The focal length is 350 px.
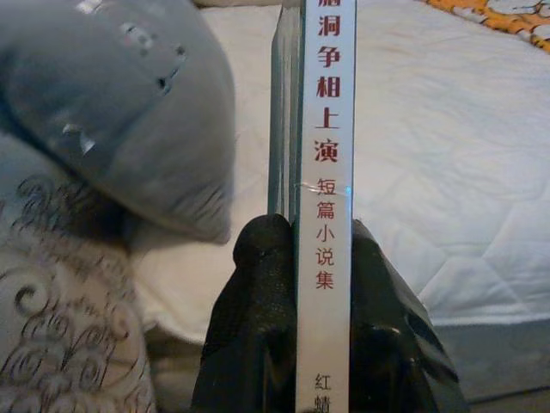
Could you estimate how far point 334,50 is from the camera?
0.241 ft

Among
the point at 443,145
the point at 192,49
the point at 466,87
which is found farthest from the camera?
the point at 466,87

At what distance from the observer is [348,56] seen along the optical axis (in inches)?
2.88

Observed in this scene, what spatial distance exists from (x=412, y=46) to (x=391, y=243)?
611 mm

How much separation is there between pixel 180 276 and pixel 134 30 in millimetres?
242

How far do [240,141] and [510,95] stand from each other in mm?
489

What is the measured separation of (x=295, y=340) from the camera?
2.36 inches

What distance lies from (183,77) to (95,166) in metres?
0.12

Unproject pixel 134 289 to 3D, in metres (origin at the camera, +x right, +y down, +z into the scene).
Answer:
(-0.147, 0.083, 0.344)

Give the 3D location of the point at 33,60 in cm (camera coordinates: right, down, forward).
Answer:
(-18.7, -10.9, 25.9)

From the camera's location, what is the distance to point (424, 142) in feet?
1.70

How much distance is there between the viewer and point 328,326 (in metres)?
0.06

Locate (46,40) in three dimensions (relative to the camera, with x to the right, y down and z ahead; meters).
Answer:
(-0.179, -0.125, 0.262)

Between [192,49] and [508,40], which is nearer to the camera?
[192,49]

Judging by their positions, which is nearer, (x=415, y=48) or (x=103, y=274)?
(x=103, y=274)

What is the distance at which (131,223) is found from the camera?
39.8cm

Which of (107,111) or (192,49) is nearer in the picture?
(107,111)

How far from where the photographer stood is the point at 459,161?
1.589ft

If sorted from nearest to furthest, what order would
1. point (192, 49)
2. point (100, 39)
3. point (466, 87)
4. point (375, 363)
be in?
point (375, 363) < point (100, 39) < point (192, 49) < point (466, 87)

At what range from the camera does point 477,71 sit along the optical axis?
2.303 ft

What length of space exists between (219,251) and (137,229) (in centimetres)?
10.0

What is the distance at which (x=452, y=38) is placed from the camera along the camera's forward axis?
0.84m

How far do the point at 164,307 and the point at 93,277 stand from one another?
8.9 cm
